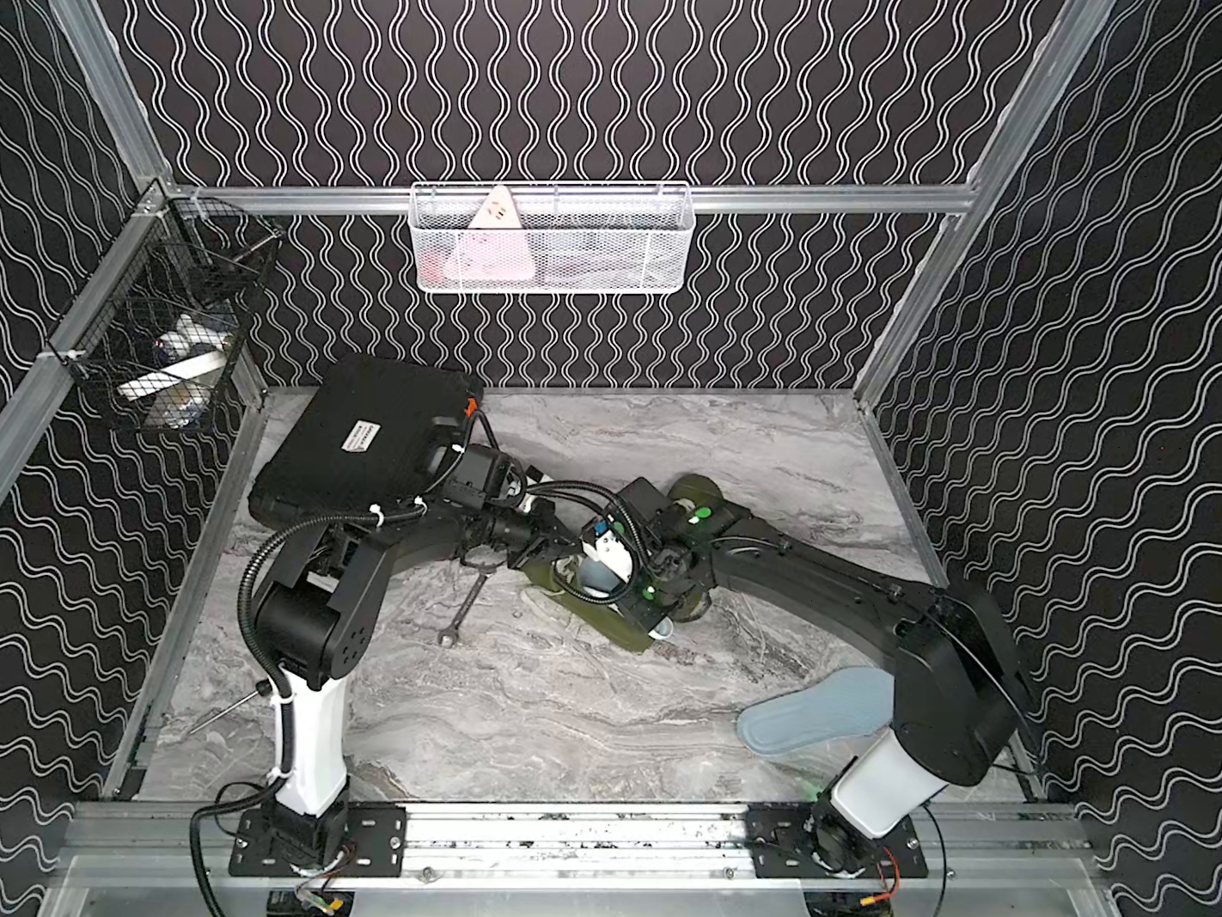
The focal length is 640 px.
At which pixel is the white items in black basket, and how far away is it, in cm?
(190, 351), 86.8 cm
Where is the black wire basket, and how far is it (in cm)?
(159, 326), 96.2 cm
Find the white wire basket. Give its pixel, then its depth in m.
(572, 238), 1.302 m
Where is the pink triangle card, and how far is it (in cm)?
(495, 245), 88.0 cm
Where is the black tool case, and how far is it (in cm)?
(359, 449), 104.8 cm
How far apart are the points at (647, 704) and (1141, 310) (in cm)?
72.2
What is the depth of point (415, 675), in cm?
89.1
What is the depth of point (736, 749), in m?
0.83
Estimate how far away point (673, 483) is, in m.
1.07
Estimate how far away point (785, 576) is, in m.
0.55
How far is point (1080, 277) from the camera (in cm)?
77.6
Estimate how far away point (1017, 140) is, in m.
0.87
